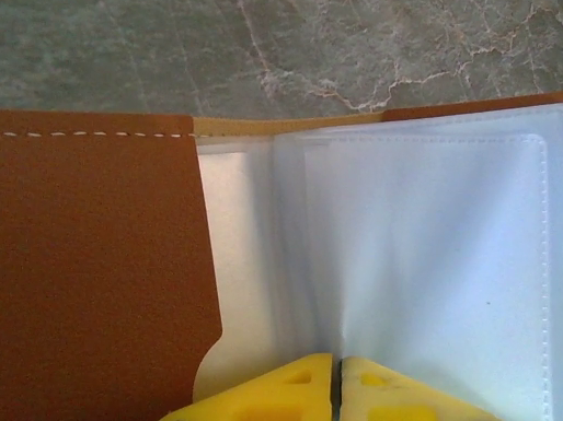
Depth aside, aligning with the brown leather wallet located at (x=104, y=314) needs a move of 4 centimetres to the left and 3 centimetres up.
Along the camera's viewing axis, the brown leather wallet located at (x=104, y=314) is 7 centimetres out.
